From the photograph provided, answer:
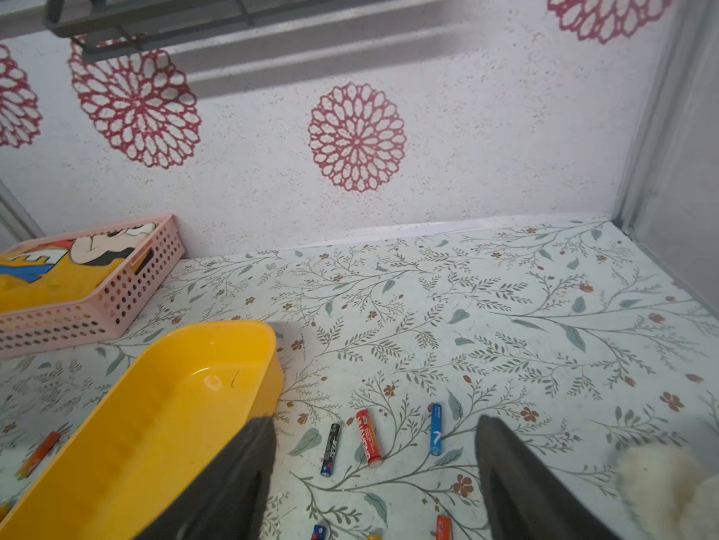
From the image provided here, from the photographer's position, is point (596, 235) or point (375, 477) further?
point (596, 235)

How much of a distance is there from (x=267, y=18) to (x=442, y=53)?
0.807 ft

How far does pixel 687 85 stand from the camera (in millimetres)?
381

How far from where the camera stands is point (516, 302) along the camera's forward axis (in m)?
0.392

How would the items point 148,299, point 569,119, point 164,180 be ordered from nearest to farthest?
point 569,119 → point 148,299 → point 164,180

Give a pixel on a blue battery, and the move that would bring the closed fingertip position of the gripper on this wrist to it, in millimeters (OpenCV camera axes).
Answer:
(435, 429), offset (67, 90, 187)

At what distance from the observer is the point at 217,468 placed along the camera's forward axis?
2.94 inches

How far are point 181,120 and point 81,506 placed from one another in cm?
50.9

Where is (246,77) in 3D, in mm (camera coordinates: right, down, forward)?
(-179, -287, 486)

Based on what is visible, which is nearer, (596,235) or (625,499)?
(625,499)

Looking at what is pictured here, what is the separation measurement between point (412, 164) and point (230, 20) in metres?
0.319

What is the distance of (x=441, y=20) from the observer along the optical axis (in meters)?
0.414

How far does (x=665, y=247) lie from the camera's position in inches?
17.83

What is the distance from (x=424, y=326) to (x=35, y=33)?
2.338ft

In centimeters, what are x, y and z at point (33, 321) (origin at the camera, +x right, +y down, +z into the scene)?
(-47.1, 6.9, 46.2)

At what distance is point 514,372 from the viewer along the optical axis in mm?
319

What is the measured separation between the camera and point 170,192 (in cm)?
61.3

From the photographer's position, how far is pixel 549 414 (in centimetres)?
28.0
